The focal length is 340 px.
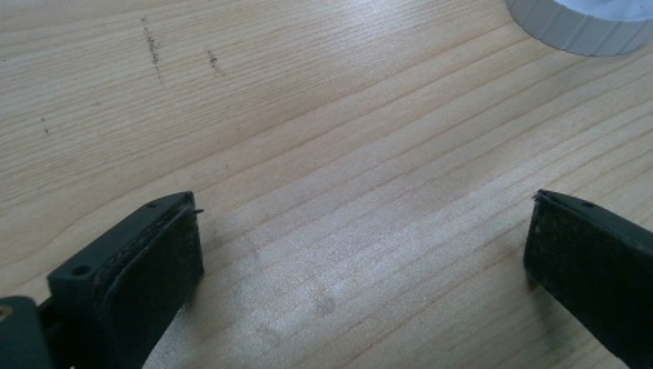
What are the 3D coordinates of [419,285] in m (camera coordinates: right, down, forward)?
(0.026, 0.028, 0.093)

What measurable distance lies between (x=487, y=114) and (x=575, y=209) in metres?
0.056

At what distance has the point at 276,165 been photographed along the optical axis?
4.35 inches

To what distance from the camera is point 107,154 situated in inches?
4.44

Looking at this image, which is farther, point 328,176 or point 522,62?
point 522,62

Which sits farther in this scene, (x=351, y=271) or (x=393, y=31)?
(x=393, y=31)

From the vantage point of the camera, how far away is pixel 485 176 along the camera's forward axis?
108 millimetres

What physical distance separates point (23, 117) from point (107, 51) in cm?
3.9

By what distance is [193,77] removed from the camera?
0.128 m

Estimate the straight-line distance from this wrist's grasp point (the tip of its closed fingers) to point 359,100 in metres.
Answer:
0.039

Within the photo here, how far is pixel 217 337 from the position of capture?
0.287 feet

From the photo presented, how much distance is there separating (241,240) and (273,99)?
54 mm

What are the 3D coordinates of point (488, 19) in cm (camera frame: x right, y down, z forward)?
(6.9, -7.1, 14.2)

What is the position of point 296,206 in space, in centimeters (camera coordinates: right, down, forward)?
(-0.9, 0.7, 10.4)

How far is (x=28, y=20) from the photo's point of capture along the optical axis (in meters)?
0.143

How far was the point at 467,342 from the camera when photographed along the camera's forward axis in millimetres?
86

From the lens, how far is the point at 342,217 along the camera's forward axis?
0.102m

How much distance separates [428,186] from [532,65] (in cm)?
7.1

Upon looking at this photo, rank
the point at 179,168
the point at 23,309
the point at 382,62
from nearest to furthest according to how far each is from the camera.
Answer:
1. the point at 23,309
2. the point at 179,168
3. the point at 382,62

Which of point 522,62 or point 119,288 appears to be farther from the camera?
point 522,62

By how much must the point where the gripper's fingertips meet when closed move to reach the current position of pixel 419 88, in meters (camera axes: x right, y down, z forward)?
(0.025, -0.044, 0.011)

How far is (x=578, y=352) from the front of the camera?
0.085 m

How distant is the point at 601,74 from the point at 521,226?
7.7cm

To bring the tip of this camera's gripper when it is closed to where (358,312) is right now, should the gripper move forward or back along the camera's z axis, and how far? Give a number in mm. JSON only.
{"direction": "back", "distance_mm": 24}

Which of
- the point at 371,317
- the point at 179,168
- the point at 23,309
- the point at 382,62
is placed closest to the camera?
the point at 23,309

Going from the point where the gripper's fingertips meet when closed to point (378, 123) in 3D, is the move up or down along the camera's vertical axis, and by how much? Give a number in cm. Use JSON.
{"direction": "up", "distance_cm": 2.9}
